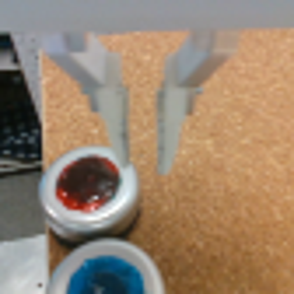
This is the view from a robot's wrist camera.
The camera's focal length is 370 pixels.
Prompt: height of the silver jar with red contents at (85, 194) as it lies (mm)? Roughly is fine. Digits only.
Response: 41

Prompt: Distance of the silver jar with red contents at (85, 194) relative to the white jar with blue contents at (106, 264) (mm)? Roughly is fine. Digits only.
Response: 49

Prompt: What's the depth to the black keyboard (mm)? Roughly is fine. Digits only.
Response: 1769

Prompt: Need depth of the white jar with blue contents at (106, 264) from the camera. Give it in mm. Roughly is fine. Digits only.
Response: 206

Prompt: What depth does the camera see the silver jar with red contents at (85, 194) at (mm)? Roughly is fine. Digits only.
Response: 235

